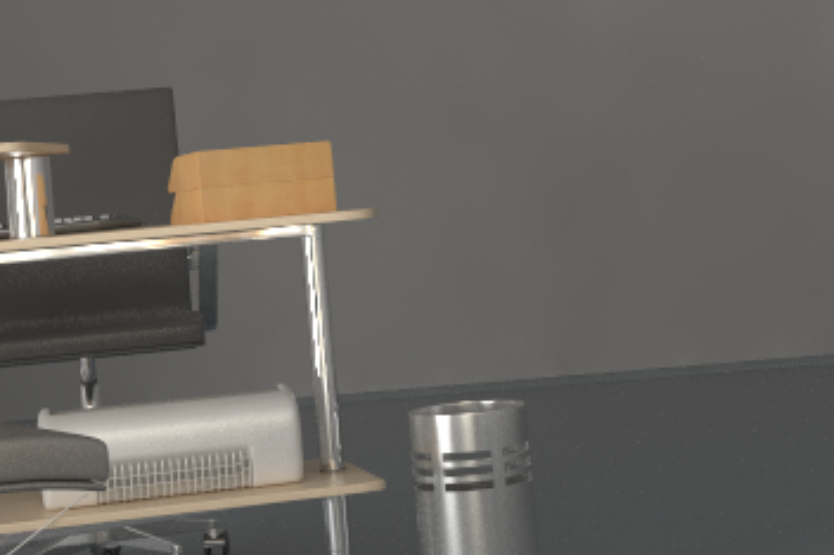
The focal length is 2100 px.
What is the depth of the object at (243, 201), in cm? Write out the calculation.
Endpoints: (172, 208), (335, 194)
Real size ≈ 27.9 cm
Size in the image = √((335 - 172)² + (208 - 194)²) = 164 px
Distance = focal length × real size / size in the image = 2100 × 27.9 / 164 = 357.3 cm
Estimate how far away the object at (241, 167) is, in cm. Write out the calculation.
Endpoints: (171, 173), (332, 161)
Real size ≈ 27.8 cm
Size in the image = √((332 - 171)² + (173 - 161)²) = 161 px
Distance = focal length × real size / size in the image = 2100 × 27.8 / 161 = 362.6 cm
